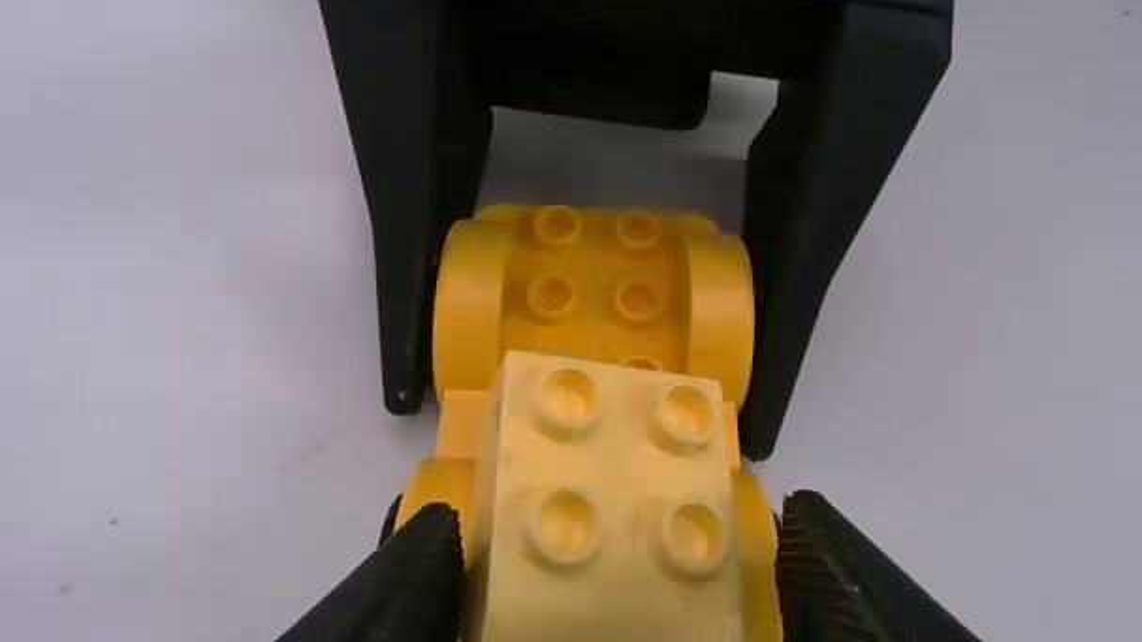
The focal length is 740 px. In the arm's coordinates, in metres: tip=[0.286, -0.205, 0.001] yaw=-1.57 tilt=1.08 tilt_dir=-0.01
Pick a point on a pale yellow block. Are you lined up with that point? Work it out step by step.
Pale yellow block: pixel (599, 607)
Going straight down, the gripper lands at: (622, 539)
Offset right in the picture ≈ -0.003 m
Offset up in the picture ≈ -0.009 m
Picture right, in the arm's axes = (cos(yaw), sin(yaw)) = (cos(-1.57), sin(-1.57)) = (0.001, -1.000)
Picture up, in the arm's axes = (-sin(yaw), cos(yaw)) = (1.000, 0.001)
Move = offset right × picture right + offset up × picture up = -0.003 × (0.001, -1.000) + (-0.009) × (1.000, 0.001) = (-0.009, 0.003) m
Goal = tip + move = (0.286, -0.205) + (-0.009, 0.003) = (0.277, -0.202) m
Length of the move = √((-0.009)² + 0.003²) = 0.009 m
Lined up (within 0.02 m)? 0.009 < 0.02, so yes
